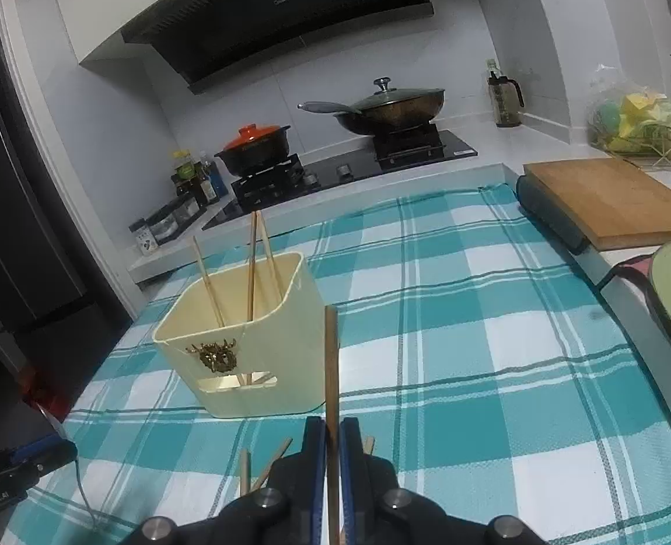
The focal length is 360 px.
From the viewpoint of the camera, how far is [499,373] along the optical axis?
1.007ft

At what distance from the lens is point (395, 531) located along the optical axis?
61mm

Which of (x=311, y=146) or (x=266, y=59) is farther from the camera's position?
(x=311, y=146)

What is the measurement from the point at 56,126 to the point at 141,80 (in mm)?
517

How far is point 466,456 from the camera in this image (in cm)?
24.5

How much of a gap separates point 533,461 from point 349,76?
1.248 meters

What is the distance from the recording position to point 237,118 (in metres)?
1.250

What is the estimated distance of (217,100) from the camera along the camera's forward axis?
121.7 cm

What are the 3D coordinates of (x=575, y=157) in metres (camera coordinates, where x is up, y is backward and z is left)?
(0.265, -0.605, -0.499)

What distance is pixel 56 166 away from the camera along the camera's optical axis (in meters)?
0.720

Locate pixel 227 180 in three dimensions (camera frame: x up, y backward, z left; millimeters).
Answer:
(382, -1368, 426)

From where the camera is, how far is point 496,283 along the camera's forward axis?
42.2 centimetres

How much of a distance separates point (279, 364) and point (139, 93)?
1.307 metres

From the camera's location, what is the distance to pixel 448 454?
0.830 ft

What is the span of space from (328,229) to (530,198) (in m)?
0.413

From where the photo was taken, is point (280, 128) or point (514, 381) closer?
point (514, 381)

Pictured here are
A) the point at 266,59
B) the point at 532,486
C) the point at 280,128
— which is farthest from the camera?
the point at 266,59

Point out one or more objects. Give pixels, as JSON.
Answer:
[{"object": "chopstick", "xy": [331, 395]}]
